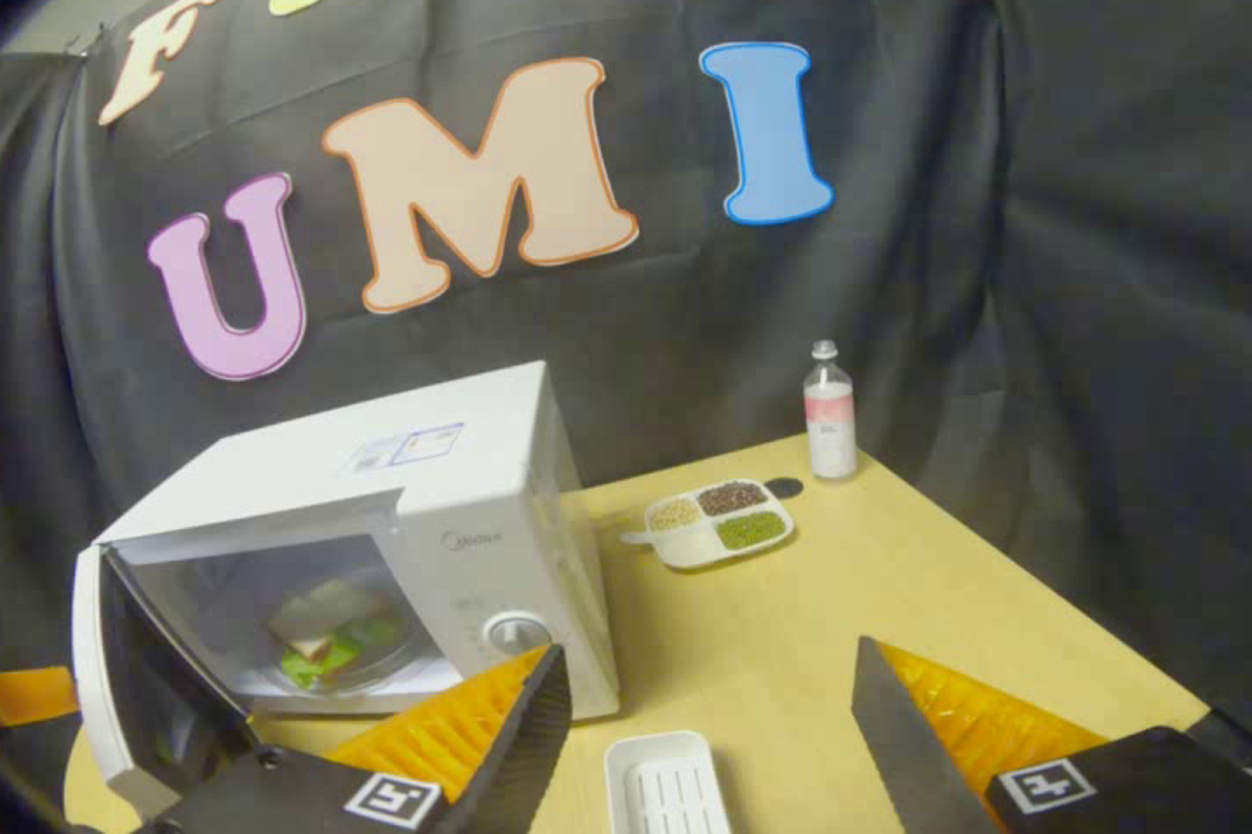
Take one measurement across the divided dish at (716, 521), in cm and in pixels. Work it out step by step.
Actual size ≈ 16.4 cm
Edge pixels: (646, 544), (784, 505)
Size in the image = √((784 - 646)² + (544 - 505)²) = 143 px
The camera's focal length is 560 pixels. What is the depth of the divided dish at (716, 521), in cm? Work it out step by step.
Distance = focal length × actual size / size in the image = 560 × 16.4 / 143 = 64.2 cm
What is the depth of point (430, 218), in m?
0.579
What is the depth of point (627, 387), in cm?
73.5
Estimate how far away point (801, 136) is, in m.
0.640
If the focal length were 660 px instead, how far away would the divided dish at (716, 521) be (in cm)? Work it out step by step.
Distance = focal length × actual size / size in the image = 660 × 16.4 / 143 = 75.7 cm
